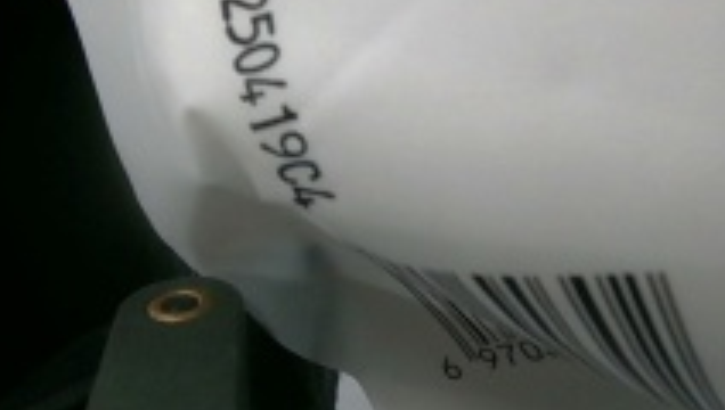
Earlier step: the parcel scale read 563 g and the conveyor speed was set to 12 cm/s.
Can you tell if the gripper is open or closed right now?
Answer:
I can't tell for sure, because only one dark part with a brass-coloured ring is clearly visible at the lower left.
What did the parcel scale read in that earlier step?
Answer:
The parcel scale read 563 g.
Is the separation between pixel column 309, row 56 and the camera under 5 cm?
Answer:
No
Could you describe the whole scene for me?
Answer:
A whitish, slightly creased package fills most of the view, with a line of black printed characters and a curved barcode on it. At the lower left is a dark green-grey rounded part with a brass-coloured ring, and the area to the left is almost black.
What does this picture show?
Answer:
It shows a close-up of a pale, smooth package with printed characters and a barcode, next to a dark green-grey part with a brass-coloured ring.
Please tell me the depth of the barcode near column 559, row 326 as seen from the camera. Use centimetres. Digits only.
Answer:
5.8
